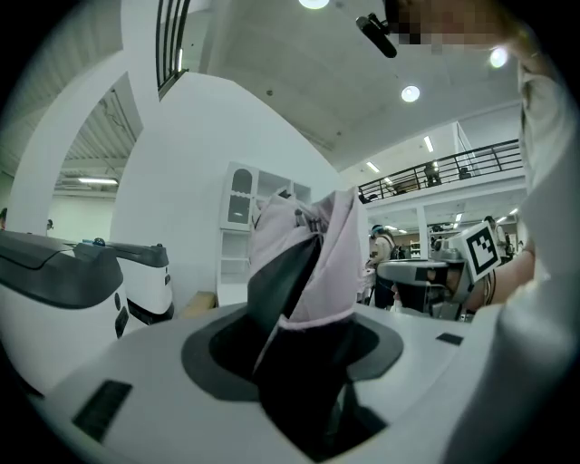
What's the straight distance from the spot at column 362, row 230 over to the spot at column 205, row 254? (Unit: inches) 107.7 inches
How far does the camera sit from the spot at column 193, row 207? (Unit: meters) 1.152 meters
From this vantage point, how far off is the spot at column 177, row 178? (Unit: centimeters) 107.3 centimeters
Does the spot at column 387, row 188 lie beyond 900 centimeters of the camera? no
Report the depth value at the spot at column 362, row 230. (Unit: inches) 103.9 inches
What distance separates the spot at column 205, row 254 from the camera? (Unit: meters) 1.176 meters
